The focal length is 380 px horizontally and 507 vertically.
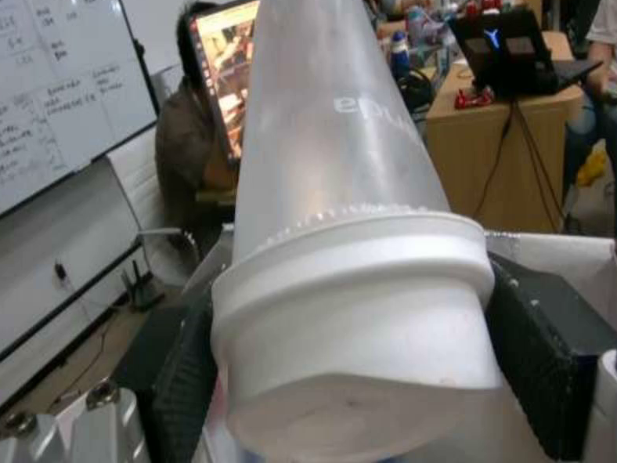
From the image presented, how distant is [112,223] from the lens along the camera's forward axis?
99.72 inches

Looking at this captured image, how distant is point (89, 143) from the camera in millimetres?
2230

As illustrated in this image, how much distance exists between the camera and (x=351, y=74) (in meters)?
0.146

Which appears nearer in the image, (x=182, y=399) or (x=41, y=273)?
(x=182, y=399)

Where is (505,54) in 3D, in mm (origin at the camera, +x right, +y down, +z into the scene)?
(693, -467, 1337)

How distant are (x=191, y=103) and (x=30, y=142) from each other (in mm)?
1148

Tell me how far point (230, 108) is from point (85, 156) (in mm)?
1493

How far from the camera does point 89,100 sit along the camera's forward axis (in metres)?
2.211

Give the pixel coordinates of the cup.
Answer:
(338,198)

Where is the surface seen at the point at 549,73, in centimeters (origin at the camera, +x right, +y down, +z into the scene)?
(79.3, -39.1, 124.6)

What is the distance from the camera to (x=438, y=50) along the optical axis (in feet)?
7.104

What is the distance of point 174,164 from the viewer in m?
1.442

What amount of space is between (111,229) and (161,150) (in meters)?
1.319

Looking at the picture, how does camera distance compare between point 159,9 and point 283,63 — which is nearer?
point 283,63

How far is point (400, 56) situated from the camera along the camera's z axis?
187.5cm

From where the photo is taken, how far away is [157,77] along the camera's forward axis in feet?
8.449

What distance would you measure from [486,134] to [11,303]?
2451 millimetres

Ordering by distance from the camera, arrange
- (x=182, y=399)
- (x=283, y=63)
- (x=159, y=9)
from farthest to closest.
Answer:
(x=159, y=9), (x=283, y=63), (x=182, y=399)
